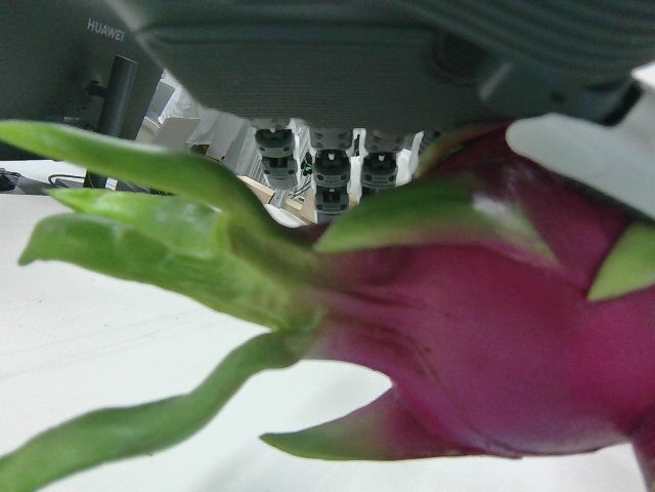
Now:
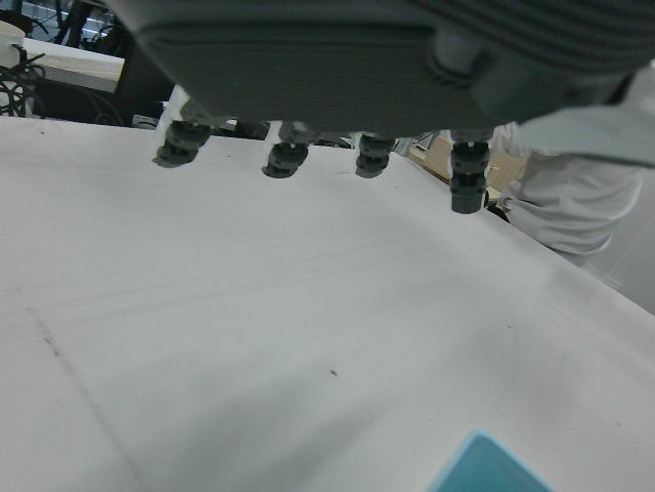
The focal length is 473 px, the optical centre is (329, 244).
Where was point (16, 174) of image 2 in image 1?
out of view
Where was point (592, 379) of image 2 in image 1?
hidden
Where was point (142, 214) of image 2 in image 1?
out of view
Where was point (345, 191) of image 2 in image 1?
hidden
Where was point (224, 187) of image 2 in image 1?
hidden
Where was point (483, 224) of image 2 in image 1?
hidden
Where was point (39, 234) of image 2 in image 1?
out of view
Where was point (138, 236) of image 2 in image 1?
out of view
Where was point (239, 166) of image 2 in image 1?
hidden
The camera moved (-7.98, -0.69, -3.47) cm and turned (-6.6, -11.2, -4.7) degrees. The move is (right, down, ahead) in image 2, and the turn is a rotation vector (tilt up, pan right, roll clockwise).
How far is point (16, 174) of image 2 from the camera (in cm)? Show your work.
Match in image 1: out of view, so can't triangulate
Estimated depth ≈ 52.3 cm
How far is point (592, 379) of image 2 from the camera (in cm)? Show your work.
Match in image 1: hidden, so can't triangulate
Estimated depth ≈ 67.9 cm
